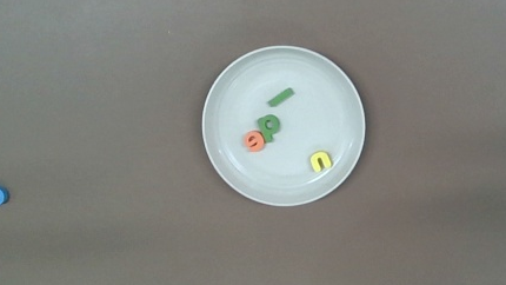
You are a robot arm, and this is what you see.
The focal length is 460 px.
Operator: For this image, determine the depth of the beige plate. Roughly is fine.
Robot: 23 inches.
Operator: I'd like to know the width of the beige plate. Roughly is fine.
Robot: 8 inches.
